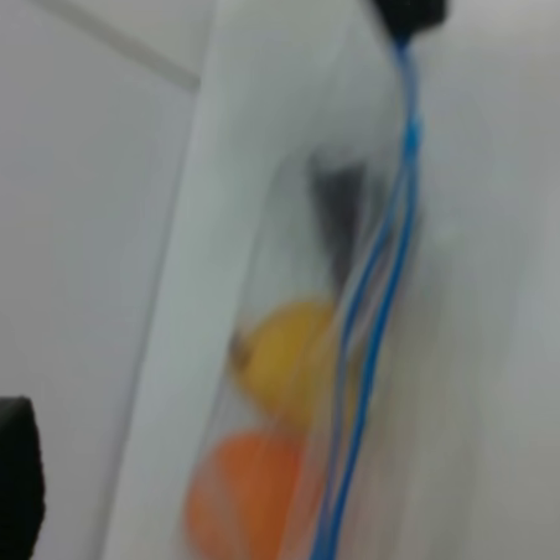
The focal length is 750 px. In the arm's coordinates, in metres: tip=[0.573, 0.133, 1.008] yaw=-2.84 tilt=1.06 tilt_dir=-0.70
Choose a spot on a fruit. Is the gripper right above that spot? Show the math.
Fruit: pixel (232, 532)
Going straight down, the gripper lands: right of the image
Gap right in the image ≈ -0.265 m
Gap up in the image ≈ 0.017 m
Image right, in the arm's axes = (cos(yaw), sin(yaw)) = (cos(-2.84), sin(-2.84)) = (-0.955, -0.297)
Image up, in the arm's axes = (-sin(yaw), cos(yaw)) = (0.297, -0.955)
Move = gap right × image right + gap up × image up = -0.265 × (-0.955, -0.297) + 0.017 × (0.297, -0.955) = (0.258, 0.062) m
New position = tip + move = (0.573, 0.133) + (0.258, 0.062) = (0.831, 0.195) m
Distance to move = √(0.258² + 0.062²) = 0.265 m
Lined up (within 0.02 m)? 0.265 ≥ 0.02, so no
